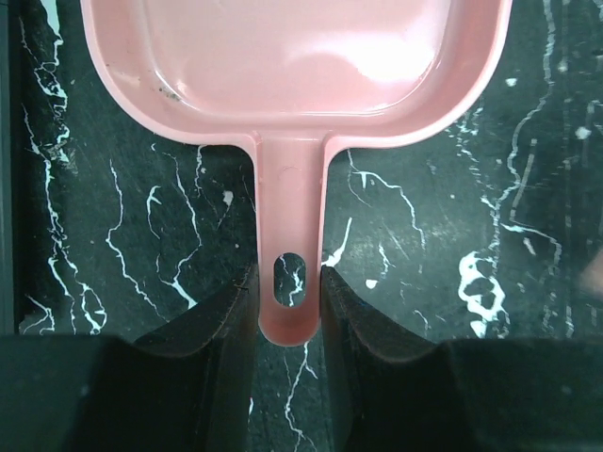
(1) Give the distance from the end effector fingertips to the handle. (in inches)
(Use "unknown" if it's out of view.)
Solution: approx 0.8 inches
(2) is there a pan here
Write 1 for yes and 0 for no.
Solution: 1
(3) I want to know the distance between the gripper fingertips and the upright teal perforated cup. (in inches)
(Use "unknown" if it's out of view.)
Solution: unknown
